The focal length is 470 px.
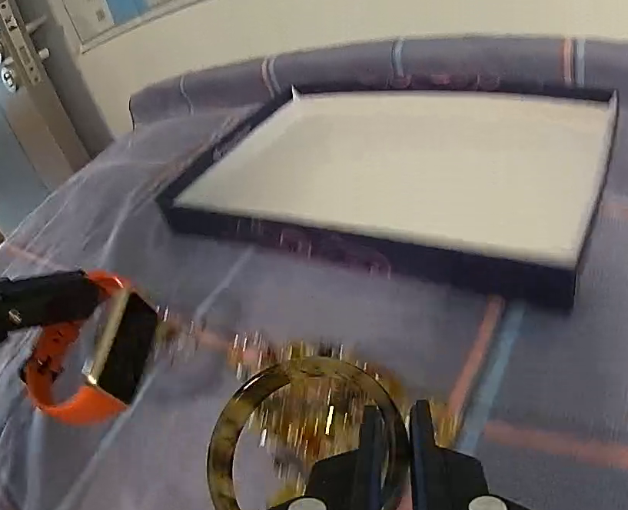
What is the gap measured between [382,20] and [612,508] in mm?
452

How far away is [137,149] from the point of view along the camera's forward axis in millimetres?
547

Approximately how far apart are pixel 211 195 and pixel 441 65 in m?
0.236

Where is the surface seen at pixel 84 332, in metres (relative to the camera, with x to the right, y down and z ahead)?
(-0.104, 0.032, 0.192)

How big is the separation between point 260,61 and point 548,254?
43.5 centimetres

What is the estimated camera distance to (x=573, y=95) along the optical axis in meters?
0.285

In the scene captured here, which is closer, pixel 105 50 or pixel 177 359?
pixel 177 359

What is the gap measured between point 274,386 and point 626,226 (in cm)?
20.0

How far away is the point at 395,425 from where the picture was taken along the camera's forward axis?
12.8 centimetres

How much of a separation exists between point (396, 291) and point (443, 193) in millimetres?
82

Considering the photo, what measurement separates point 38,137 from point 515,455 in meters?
0.888

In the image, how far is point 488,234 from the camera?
9.50 inches

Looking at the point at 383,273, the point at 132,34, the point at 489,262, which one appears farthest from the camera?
the point at 132,34

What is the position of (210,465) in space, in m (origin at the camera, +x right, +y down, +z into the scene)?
(-0.034, 0.063, 0.132)

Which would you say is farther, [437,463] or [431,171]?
[431,171]

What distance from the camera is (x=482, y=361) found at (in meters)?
0.186

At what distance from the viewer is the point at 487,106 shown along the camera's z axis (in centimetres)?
33.0

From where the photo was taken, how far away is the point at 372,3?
16.73 inches

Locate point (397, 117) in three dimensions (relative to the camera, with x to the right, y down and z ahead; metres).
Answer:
(0.066, -0.114, 0.373)

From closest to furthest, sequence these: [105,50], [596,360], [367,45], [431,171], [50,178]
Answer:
1. [596,360]
2. [431,171]
3. [367,45]
4. [105,50]
5. [50,178]

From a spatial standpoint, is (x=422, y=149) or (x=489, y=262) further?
(x=422, y=149)

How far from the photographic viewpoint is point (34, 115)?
700mm

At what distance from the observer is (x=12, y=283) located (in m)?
0.176
